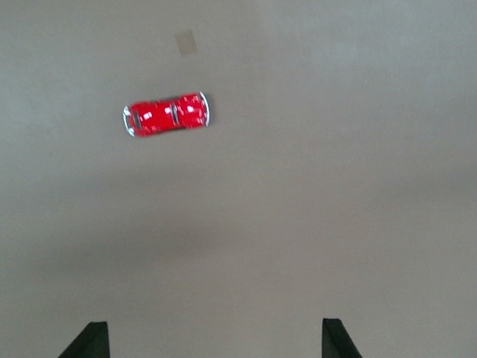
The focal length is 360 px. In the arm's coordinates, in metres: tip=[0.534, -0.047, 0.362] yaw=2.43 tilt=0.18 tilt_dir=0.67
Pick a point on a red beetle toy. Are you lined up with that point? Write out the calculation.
Red beetle toy: at (167, 115)
Going straight down, the gripper lands at: (241, 165)
Offset right in the picture ≈ -0.097 m
Offset up in the picture ≈ 0.075 m
Picture right, in the arm's axes = (cos(yaw), sin(yaw)) = (cos(2.43), sin(2.43)) = (-0.757, 0.653)
Picture up, in the arm's axes = (-sin(yaw), cos(yaw)) = (-0.653, -0.757)
Move = offset right × picture right + offset up × picture up = -0.097 × (-0.757, 0.653) + 0.075 × (-0.653, -0.757) = (0.024, -0.120) m
Target = tip + move = (0.534, -0.047) + (0.024, -0.120) = (0.558, -0.167) m
Length of the move = √(0.024² + (-0.120)²) = 0.122 m
Lined up (within 0.02 m)? 0.122 ≥ 0.02, so no
